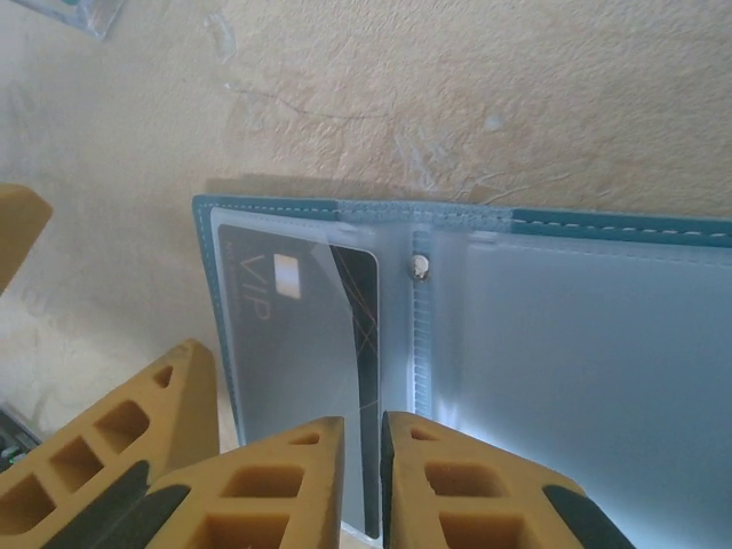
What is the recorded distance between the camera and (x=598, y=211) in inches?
3.22

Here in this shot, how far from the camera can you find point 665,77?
7.1 cm

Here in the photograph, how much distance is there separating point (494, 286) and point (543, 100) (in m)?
0.04

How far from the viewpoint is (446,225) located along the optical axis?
0.10m

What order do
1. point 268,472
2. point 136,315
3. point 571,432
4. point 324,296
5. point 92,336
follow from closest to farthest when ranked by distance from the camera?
point 268,472, point 571,432, point 324,296, point 136,315, point 92,336

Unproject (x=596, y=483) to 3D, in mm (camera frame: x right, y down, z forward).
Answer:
(49, 45, 94)

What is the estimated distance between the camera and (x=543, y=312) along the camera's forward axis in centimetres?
8.9

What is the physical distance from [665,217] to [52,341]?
32.5 centimetres

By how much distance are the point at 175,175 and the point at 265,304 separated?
0.06 m

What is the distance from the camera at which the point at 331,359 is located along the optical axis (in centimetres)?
12.8

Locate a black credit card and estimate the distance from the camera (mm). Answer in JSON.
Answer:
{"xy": [287, 332], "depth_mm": 136}

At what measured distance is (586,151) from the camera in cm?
8.1

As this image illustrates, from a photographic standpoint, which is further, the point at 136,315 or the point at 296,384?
the point at 136,315

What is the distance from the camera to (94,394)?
0.26 metres

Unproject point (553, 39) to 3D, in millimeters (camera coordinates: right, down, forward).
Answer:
(34, -41, 79)

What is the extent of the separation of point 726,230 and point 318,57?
0.09 metres

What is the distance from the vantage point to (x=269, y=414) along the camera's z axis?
6.09 inches
